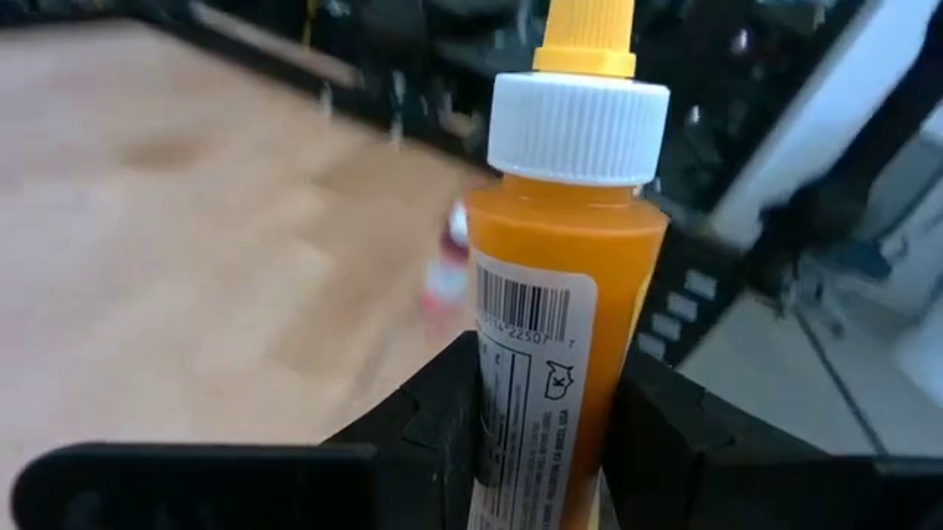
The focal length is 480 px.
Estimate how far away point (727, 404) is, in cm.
6.8
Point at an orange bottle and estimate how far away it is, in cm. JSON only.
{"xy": [565, 233], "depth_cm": 7.0}
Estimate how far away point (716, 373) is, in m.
2.044
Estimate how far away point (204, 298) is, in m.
0.351
